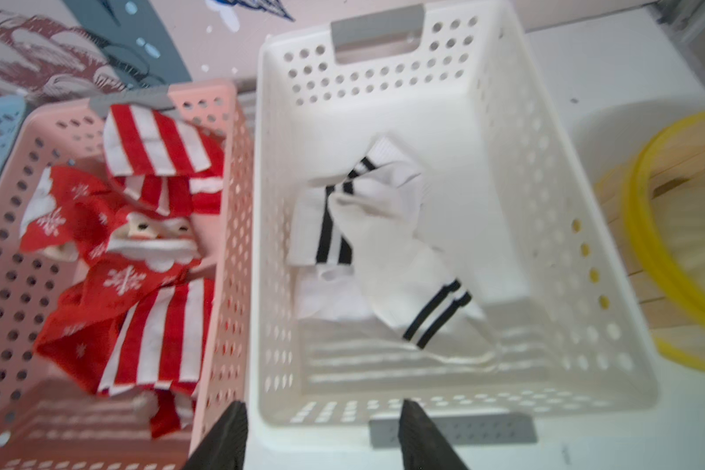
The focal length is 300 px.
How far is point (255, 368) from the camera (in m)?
0.169
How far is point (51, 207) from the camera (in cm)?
26.2
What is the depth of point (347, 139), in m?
0.311
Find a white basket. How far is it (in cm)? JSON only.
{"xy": [455, 97], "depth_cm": 30.7}
